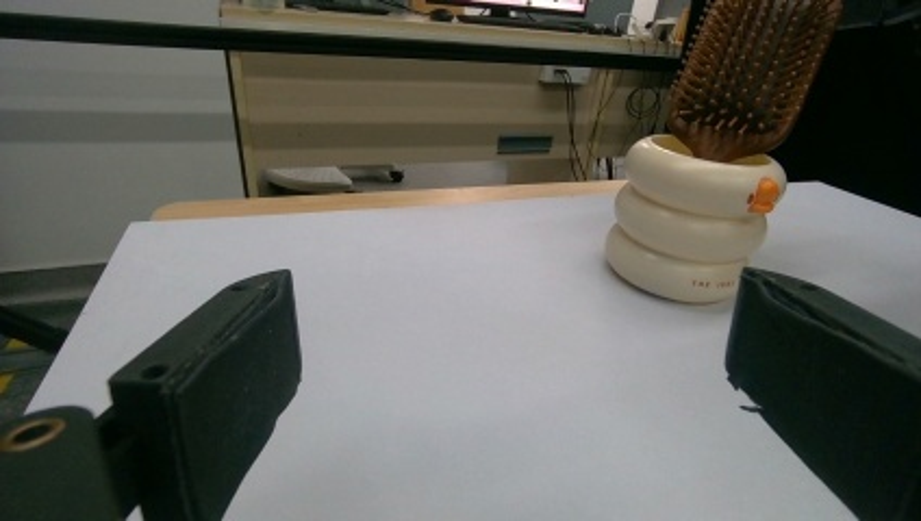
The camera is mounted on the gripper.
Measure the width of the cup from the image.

Maybe 9.6 cm.

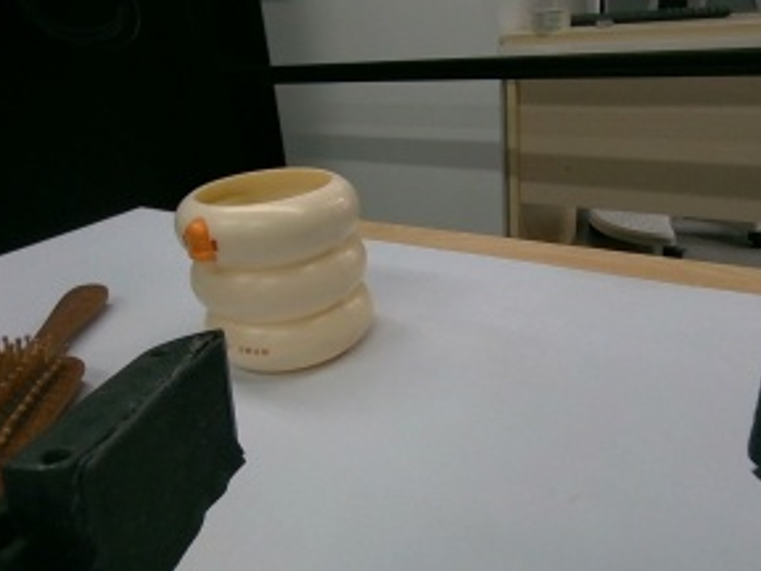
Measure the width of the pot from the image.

Maybe 9.7 cm.

